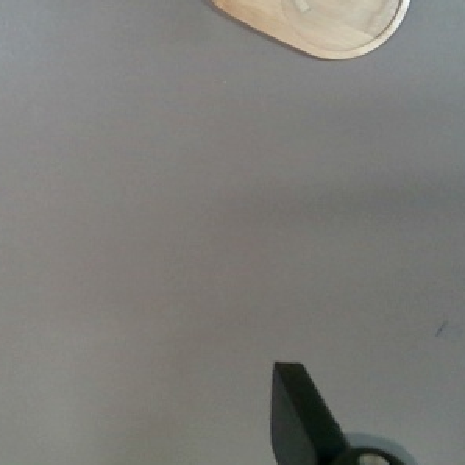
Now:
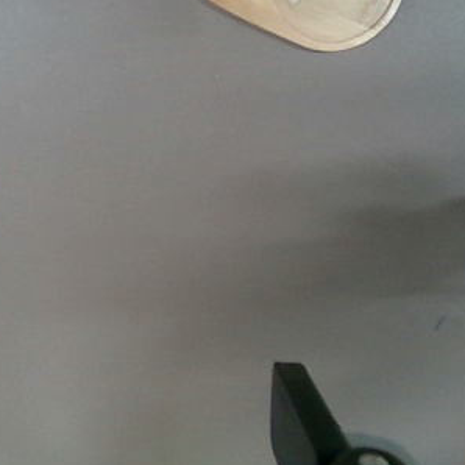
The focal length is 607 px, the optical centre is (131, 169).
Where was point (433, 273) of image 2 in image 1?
[434, 280]
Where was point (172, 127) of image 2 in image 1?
[180, 131]
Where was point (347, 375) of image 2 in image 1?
[348, 379]
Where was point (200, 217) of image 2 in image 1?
[206, 221]
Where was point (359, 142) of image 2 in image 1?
[364, 149]
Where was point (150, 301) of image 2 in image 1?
[155, 303]
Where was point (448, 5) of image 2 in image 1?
[452, 16]
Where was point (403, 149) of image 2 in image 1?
[406, 156]
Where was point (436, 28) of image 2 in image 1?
[440, 39]
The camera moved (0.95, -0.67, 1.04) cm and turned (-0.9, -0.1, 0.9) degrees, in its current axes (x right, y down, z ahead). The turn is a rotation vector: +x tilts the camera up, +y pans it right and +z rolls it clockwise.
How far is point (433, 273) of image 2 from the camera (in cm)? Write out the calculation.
In image 1: (434, 280)
Lens distortion: small
Corrected for the turn = (434, 280) rotated by (0.9, 0.1, -0.9) degrees = (436, 266)
Shift in y = 266 − 273 = -7 px, too small to triangulate
Estimated depth ≈ 64.1 cm
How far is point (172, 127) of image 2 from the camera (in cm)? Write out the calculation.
In image 1: (180, 131)
Lens distortion: small
Corrected for the turn = (180, 131) rotated by (0.9, 0.1, -0.9) degrees = (180, 121)
Shift in x = 180 − 172 = 8 px, too small to triangulate
Estimated depth ≈ 61.7 cm
